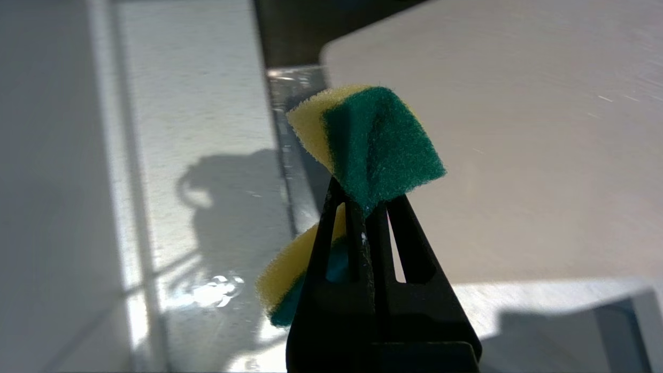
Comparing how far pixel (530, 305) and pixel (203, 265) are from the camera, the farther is pixel (530, 305).
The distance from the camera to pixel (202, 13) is 17 inches.
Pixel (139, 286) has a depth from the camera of 13 inches.
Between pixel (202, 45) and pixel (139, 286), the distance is 12 inches.
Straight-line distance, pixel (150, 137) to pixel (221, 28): 7 inches.
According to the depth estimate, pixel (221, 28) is 17 inches from the camera.
